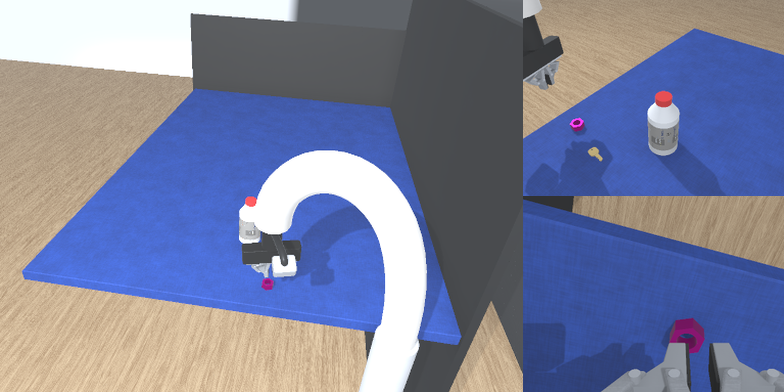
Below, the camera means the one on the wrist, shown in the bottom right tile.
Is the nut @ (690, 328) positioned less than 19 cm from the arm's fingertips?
Yes.
